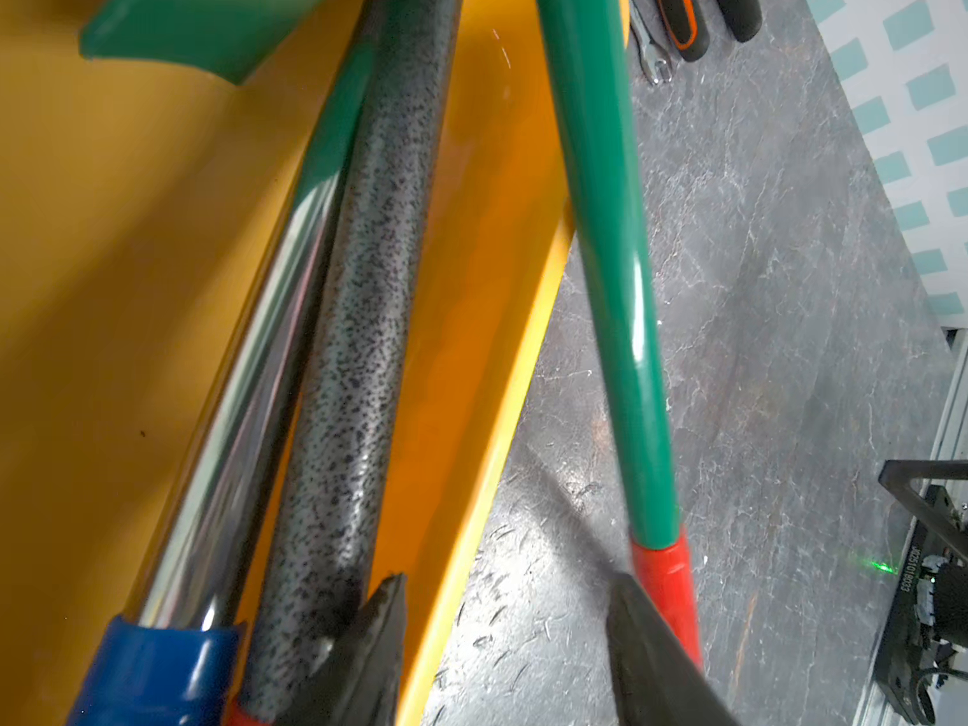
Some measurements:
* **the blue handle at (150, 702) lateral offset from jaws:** Left 6.3cm.
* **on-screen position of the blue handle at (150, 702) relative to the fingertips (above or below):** Below.
